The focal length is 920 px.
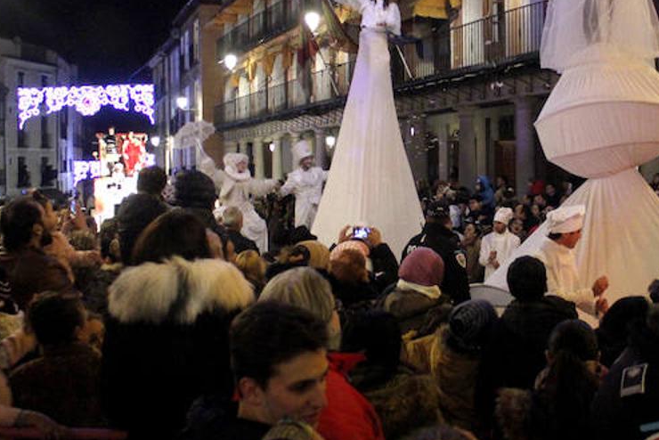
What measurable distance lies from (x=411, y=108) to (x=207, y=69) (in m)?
30.3

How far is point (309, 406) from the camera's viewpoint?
2.31 m

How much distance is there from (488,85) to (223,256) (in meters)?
17.8

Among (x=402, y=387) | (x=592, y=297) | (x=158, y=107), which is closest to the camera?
(x=402, y=387)

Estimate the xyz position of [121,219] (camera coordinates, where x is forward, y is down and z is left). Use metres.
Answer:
(6.09, 0.00, 1.32)

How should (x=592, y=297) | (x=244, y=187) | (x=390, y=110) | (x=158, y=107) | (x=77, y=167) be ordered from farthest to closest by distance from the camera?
(x=158, y=107) → (x=77, y=167) → (x=244, y=187) → (x=390, y=110) → (x=592, y=297)

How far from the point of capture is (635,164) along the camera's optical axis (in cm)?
584

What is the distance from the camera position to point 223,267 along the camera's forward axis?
350 cm

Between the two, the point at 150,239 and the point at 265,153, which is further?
the point at 265,153

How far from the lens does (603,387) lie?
8.84ft

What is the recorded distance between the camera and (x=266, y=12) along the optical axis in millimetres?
41652

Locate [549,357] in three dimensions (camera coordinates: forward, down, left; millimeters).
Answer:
(3418, 521, -829)

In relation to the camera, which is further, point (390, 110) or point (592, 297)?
point (390, 110)

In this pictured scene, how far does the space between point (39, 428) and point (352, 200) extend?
619 cm

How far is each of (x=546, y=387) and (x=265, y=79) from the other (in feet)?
132

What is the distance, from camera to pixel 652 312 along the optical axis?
8.88 feet

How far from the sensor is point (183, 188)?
674 centimetres

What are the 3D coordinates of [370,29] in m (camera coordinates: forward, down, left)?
(9.61, -1.99, -0.44)

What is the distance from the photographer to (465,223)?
15.7 metres

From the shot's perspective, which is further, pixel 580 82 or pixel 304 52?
pixel 304 52

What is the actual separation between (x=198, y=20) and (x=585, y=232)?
52784 mm

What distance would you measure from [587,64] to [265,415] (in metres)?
4.20

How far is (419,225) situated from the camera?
9790 mm
